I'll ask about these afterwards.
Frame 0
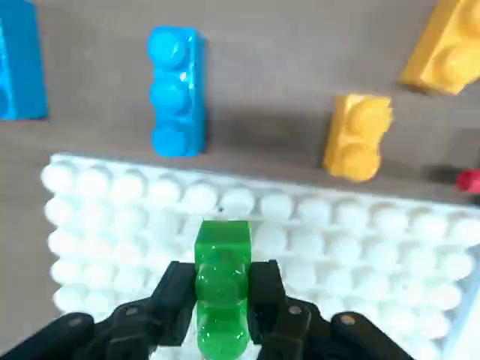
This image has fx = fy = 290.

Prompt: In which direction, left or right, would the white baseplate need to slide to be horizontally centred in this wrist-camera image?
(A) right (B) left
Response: (B)

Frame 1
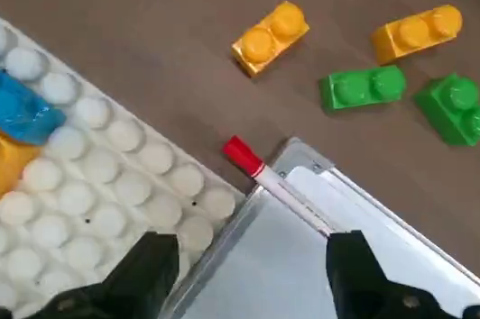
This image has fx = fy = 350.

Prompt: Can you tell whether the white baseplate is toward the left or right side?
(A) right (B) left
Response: (B)

